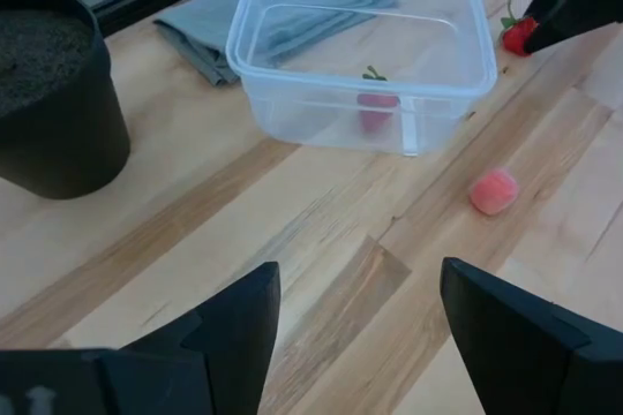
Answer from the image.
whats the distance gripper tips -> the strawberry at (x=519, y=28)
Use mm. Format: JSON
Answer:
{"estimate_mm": 366}
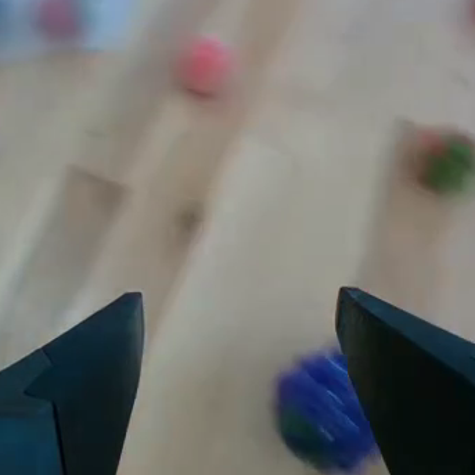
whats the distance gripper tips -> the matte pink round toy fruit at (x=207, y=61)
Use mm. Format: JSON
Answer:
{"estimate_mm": 193}
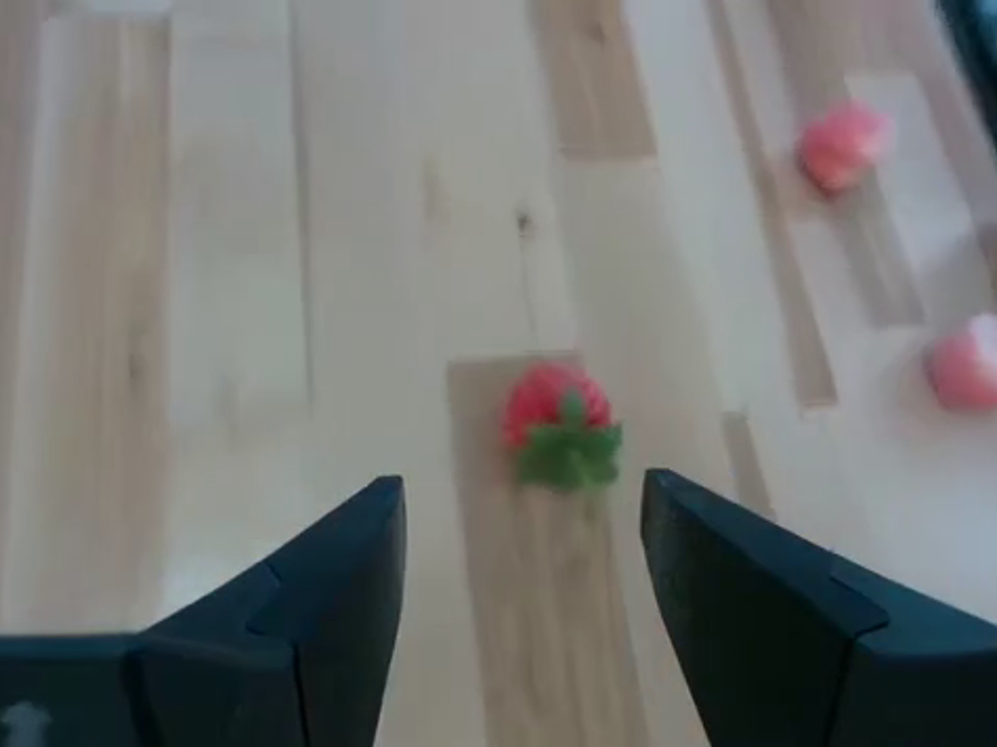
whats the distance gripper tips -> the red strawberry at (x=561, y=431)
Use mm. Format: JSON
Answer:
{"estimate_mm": 81}
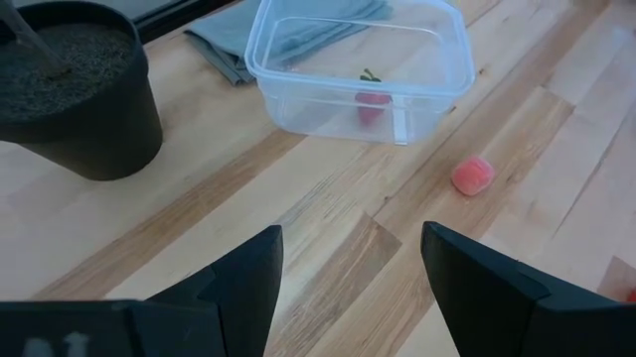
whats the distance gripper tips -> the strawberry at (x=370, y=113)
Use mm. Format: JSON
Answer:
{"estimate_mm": 172}
